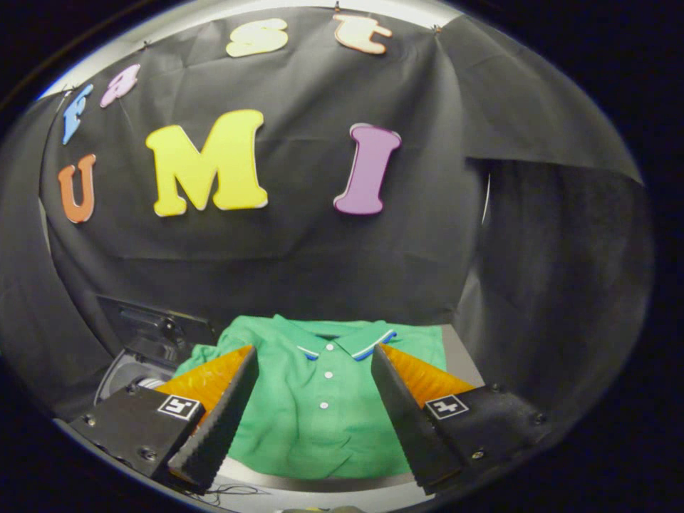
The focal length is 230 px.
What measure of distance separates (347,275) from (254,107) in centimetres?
60.7

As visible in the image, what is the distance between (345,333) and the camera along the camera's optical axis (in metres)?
0.28

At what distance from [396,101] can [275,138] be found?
1.143 feet

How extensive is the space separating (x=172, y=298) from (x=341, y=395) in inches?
30.30

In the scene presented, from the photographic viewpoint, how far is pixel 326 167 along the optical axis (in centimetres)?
54.1

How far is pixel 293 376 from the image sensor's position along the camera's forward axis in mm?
199

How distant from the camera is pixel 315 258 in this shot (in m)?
0.66

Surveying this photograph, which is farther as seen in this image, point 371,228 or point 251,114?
point 371,228

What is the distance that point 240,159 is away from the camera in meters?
0.49

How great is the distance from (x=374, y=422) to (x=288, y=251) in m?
0.55

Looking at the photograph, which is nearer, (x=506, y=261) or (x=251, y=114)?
(x=251, y=114)

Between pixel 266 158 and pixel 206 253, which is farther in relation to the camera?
pixel 206 253

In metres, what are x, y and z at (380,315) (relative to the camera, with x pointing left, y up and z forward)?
(-0.134, -0.230, 0.760)

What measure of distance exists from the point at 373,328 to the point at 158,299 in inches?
32.45

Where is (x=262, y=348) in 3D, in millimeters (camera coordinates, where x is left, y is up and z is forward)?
(89, -121, 232)

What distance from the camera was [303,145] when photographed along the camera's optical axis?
1.650ft

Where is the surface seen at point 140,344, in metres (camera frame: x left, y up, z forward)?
(0.487, -0.252, 0.353)

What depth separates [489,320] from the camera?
55.9 cm

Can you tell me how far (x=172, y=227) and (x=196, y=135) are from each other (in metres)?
0.32

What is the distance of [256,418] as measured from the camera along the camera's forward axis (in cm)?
14.3

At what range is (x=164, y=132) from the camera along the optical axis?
39.3cm
